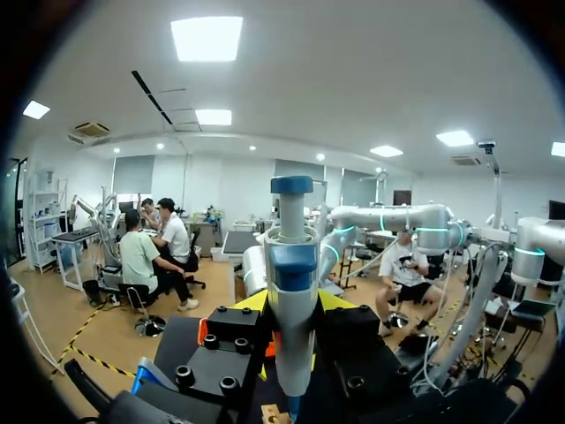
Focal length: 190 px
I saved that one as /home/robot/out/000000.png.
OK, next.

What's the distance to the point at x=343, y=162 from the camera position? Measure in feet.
17.3 feet

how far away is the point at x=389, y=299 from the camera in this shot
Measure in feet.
5.2 feet

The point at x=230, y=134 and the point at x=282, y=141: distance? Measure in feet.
3.6 feet

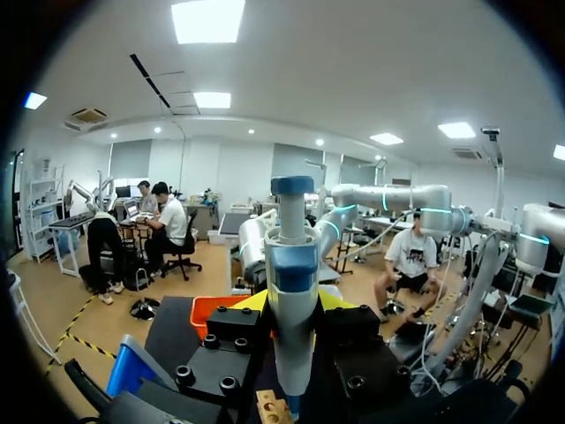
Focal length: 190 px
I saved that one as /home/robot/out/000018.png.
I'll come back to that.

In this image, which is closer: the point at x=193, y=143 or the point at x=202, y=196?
the point at x=202, y=196

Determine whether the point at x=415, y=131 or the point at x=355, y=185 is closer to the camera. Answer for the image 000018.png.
the point at x=355, y=185

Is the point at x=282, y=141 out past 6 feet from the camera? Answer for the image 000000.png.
yep

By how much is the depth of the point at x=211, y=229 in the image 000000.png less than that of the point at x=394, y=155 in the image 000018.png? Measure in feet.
3.7 feet

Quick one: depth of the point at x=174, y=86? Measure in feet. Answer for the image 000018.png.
5.6 feet

